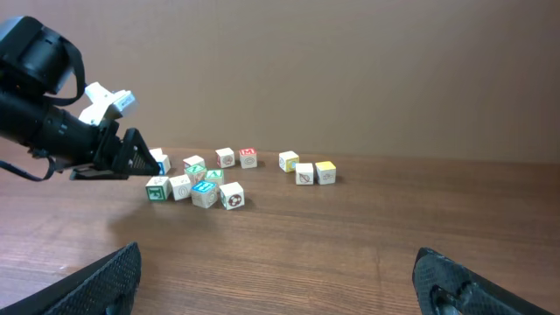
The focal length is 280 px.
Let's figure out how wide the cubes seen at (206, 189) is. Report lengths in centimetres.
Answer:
About 4.1 cm.
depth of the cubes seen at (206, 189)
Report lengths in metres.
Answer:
About 0.447 m.
